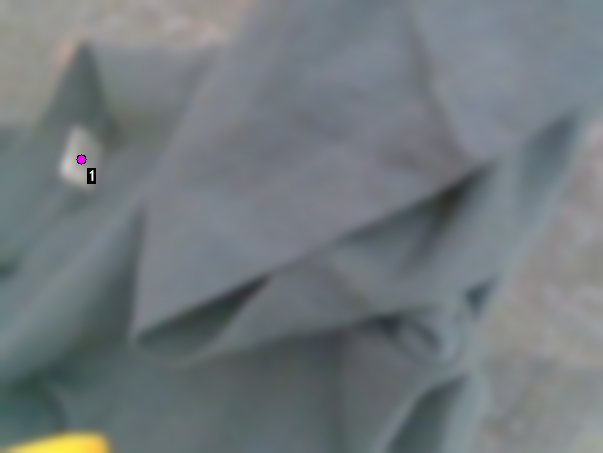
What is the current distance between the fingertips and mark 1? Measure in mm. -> 239 mm
